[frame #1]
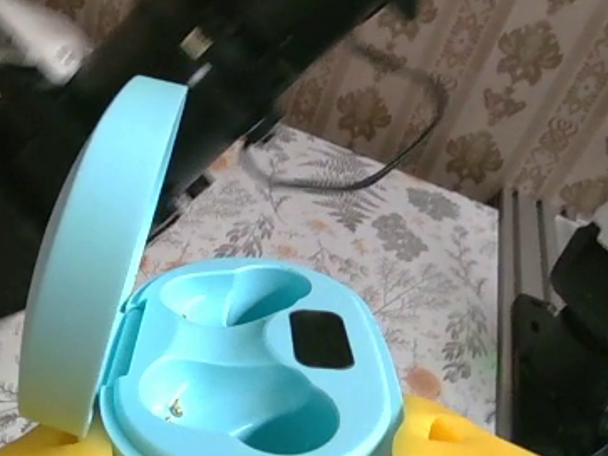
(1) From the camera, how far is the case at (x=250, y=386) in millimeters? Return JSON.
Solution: {"result_mm": 87}
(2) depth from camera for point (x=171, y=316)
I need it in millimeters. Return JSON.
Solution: {"result_mm": 99}
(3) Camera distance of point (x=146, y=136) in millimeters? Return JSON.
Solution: {"result_mm": 71}
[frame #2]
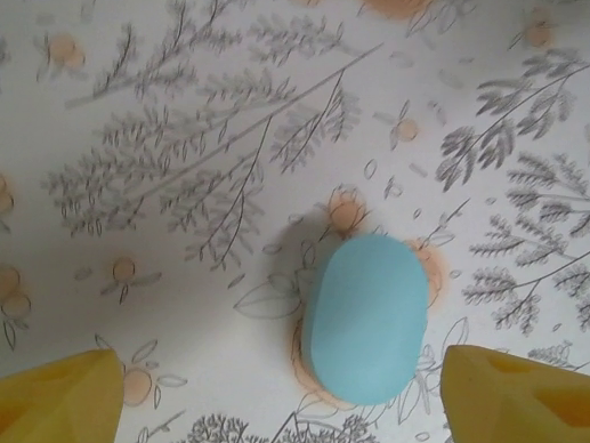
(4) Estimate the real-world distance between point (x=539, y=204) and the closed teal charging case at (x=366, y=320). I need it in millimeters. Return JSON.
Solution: {"result_mm": 109}
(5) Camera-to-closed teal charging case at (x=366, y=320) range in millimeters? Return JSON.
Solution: {"result_mm": 154}
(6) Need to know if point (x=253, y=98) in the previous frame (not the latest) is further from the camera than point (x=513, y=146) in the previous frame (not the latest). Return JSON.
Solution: {"result": false}
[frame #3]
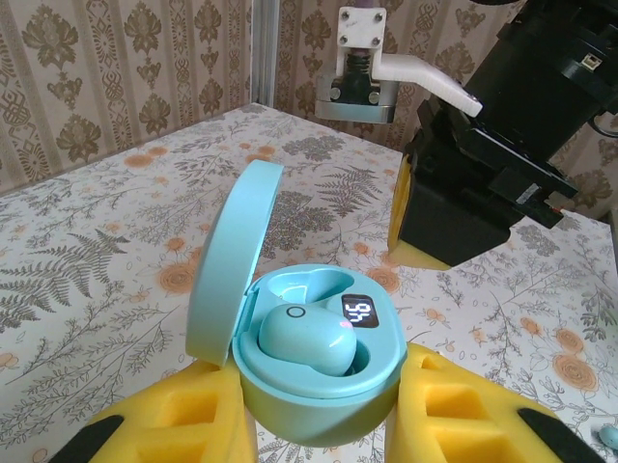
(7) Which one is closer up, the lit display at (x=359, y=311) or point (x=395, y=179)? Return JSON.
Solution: {"result": "lit display at (x=359, y=311)"}
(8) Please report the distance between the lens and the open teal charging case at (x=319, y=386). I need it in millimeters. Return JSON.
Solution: {"result_mm": 71}
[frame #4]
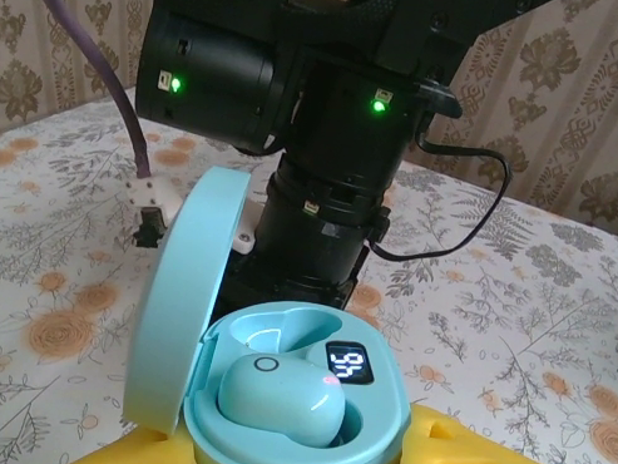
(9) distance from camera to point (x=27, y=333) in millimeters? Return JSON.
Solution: {"result_mm": 323}
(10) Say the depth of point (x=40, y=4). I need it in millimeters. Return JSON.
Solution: {"result_mm": 576}
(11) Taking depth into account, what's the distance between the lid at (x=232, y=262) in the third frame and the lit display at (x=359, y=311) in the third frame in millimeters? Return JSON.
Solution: {"result_mm": 38}
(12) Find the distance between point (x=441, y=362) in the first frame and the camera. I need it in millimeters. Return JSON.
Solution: {"result_mm": 531}
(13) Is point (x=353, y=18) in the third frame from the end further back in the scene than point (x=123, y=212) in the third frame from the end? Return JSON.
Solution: {"result": true}
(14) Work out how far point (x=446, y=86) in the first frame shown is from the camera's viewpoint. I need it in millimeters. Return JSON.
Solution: {"result_mm": 759}
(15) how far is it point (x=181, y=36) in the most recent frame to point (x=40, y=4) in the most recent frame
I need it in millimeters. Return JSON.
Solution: {"result_mm": 502}
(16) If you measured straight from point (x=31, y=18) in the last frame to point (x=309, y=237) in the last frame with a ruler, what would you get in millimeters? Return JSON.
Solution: {"result_mm": 530}
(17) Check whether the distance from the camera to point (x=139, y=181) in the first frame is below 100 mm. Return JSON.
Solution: {"result": true}
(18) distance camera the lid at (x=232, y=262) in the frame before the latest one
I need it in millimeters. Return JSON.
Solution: {"result_mm": 71}
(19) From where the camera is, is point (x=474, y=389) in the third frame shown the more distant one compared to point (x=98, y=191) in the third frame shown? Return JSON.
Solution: {"result": false}
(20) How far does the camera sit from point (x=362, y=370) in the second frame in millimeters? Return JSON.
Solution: {"result_mm": 152}
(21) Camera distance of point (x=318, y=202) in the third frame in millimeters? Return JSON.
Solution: {"result_mm": 538}
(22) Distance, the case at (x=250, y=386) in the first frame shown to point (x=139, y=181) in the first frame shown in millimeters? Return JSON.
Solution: {"result_mm": 35}
